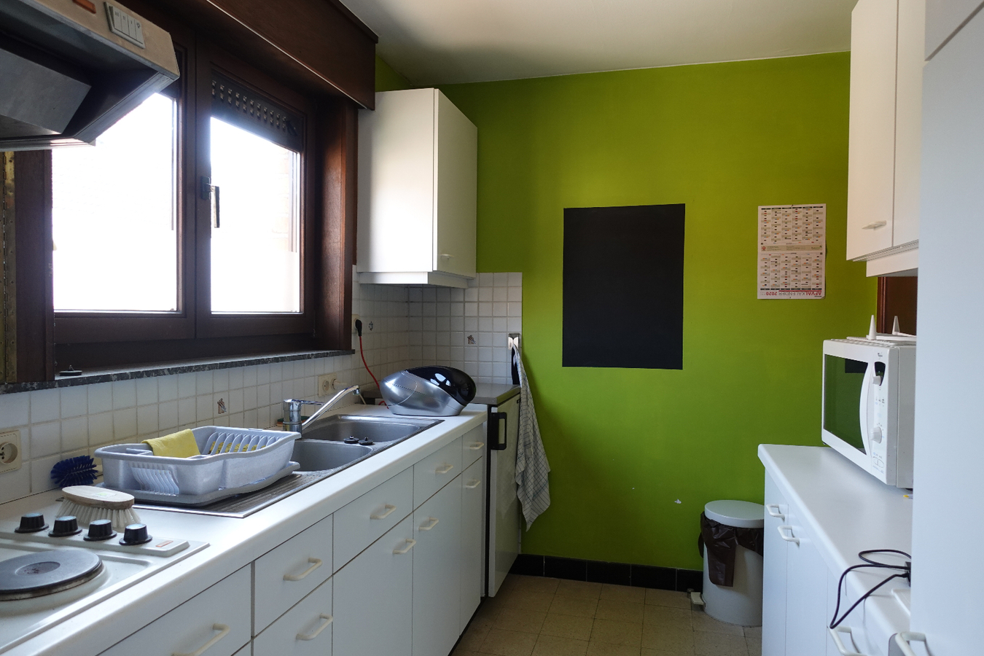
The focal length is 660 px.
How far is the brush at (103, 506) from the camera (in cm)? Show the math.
Opposite edges: (57, 511), (140, 521)
True size across the view ≈ 15.1 cm
Apparent size = √((140 - 57)² + (521 - 511)²) = 84 px
Depth = focal length · true size / apparent size = 660 · 15.1 / 84 = 118.6 cm
